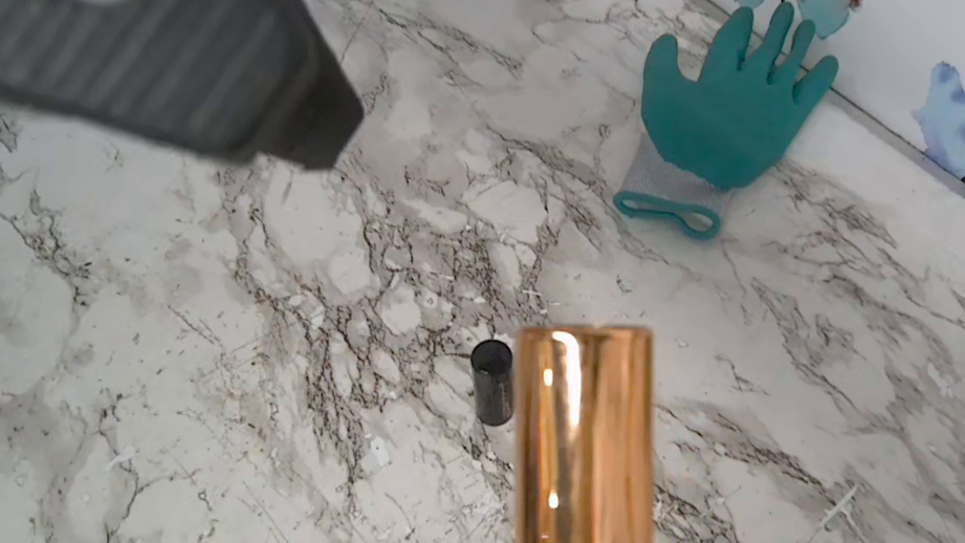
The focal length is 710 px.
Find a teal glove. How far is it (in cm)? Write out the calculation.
Location: (722, 122)
Opposite edges: (645, 67), (780, 159)
Apparent size = √((780 - 645)² + (159 - 67)²) = 163 px
Actual size ≈ 11.2 cm
Depth = focal length × actual size / apparent size = 710 × 11.2 / 163 = 48.8 cm
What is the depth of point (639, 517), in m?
0.075
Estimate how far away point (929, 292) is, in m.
0.422
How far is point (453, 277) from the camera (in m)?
0.408
